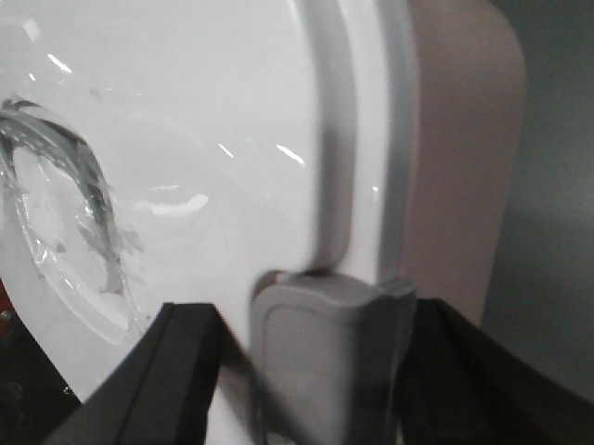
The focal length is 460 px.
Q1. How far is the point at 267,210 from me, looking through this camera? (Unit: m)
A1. 0.092

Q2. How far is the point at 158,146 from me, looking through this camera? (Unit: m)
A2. 0.114

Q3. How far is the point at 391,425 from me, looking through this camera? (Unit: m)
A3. 0.095

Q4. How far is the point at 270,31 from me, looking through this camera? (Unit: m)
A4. 0.080

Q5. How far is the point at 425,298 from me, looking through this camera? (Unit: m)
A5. 0.104

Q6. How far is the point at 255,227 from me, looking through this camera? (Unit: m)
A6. 0.097

